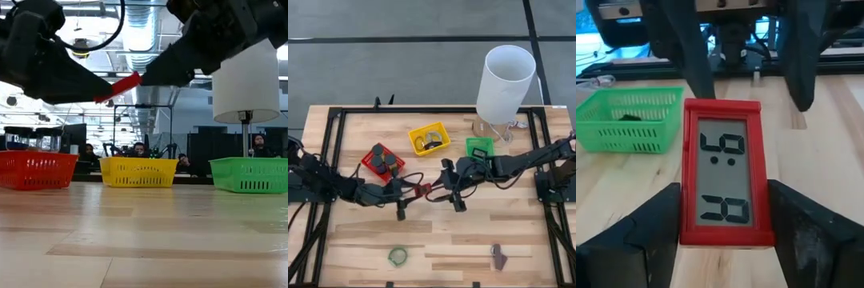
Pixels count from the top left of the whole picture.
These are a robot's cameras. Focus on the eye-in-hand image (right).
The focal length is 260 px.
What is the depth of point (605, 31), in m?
0.171
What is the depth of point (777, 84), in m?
0.511
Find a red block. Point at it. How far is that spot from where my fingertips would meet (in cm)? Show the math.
Where the fingertips would meet: pixel (725, 191), depth ≈ 11.0 cm
Red block: pixel (725, 173), depth ≈ 10.4 cm
Ahead = object depth - fingertip depth = 10.4 - 11.0 = -0.6 cm
Right of the fingertips ≈ 0.0 cm
Down from the fingertips ≈ -0.8 cm
Straight-line distance = √(ahead² + right² + down²) = √((-0.6)² + 0.0² + (-0.8)²) = 1.0 cm
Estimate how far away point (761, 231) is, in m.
0.093
